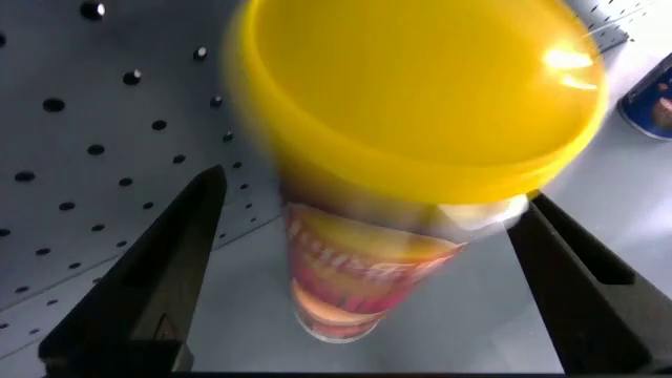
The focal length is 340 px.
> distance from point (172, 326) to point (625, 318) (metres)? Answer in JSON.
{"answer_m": 0.102}
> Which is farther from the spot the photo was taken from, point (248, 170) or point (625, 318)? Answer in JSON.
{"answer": "point (248, 170)"}
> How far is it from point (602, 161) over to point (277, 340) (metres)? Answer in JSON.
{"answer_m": 0.329}
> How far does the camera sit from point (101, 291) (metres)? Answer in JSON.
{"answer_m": 0.075}
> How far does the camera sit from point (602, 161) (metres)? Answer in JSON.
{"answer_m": 0.322}
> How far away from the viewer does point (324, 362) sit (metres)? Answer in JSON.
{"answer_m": 0.228}
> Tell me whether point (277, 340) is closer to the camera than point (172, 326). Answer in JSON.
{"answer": false}
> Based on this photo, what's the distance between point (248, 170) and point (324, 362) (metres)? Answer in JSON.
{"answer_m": 0.136}
